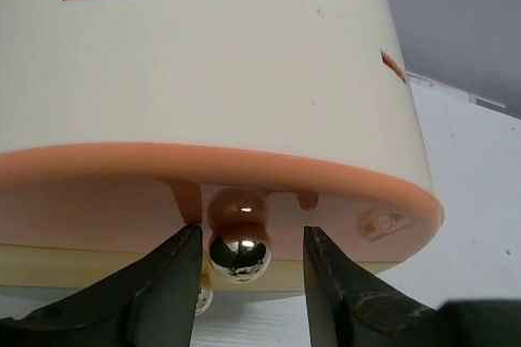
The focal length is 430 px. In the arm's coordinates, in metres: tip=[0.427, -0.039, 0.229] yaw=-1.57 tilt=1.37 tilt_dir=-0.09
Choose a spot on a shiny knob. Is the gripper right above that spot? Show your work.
Shiny knob: pixel (240, 248)
Where the gripper would land: (251, 235)
Error right in the image ≈ -0.007 m
Error up in the image ≈ -0.008 m
Image right, in the arm's axes = (cos(yaw), sin(yaw)) = (cos(-1.57), sin(-1.57)) = (0.001, -1.000)
Image up, in the arm's axes = (-sin(yaw), cos(yaw)) = (1.000, 0.001)
Move = error right * image right + error up * image up = -0.007 * (0.001, -1.000) + (-0.008) * (1.000, 0.001) = (-0.008, 0.007) m
Target = tip + move = (0.427, -0.039) + (-0.008, 0.007) = (0.419, -0.032) m
Distance to move = sqrt((-0.008)^2 + 0.007^2) = 0.011 m
Lined up (within 0.02 m)? 0.011 < 0.02, so yes
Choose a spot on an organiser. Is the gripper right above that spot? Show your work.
Organiser: pixel (177, 64)
Where the gripper would land: (251, 235)
Error right in the image ≈ -0.039 m
Error up in the image ≈ 0.032 m
Image right, in the arm's axes = (cos(yaw), sin(yaw)) = (cos(-1.57), sin(-1.57)) = (0.001, -1.000)
Image up, in the arm's axes = (-sin(yaw), cos(yaw)) = (1.000, 0.001)
Move = error right * image right + error up * image up = -0.039 * (0.001, -1.000) + 0.032 * (1.000, 0.001) = (0.032, 0.039) m
Target = tip + move = (0.427, -0.039) + (0.032, 0.039) = (0.459, 0.000) m
Distance to move = sqrt(0.032^2 + 0.039^2) = 0.050 m
Lined up (within 0.02 m)? 0.050 >= 0.02, so no
